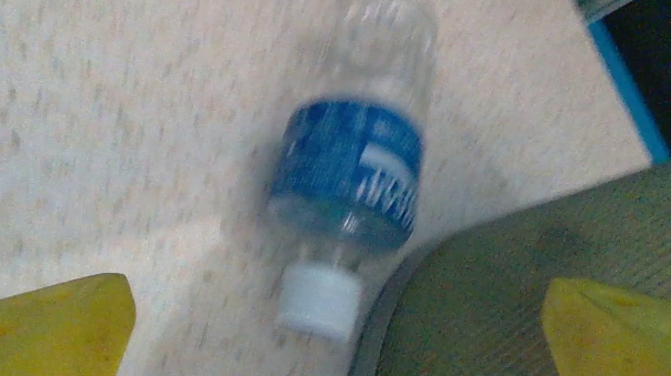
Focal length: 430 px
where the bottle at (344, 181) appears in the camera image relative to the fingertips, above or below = above
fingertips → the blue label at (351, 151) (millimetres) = 76
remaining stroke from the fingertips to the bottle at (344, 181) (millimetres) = 66
